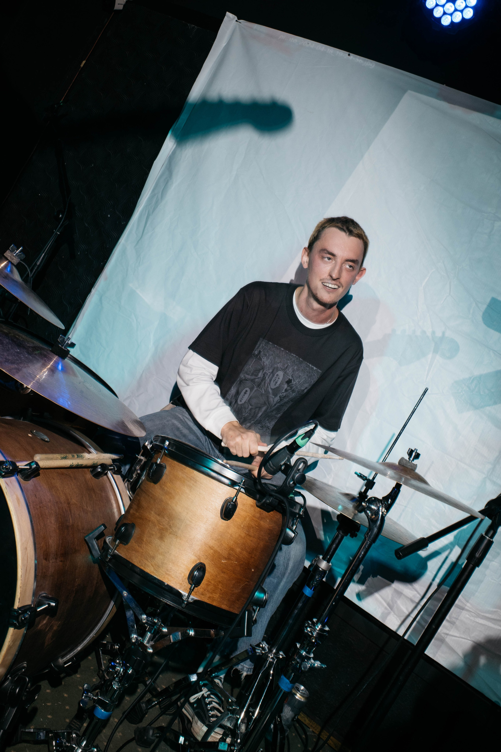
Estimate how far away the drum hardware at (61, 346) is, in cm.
126.0
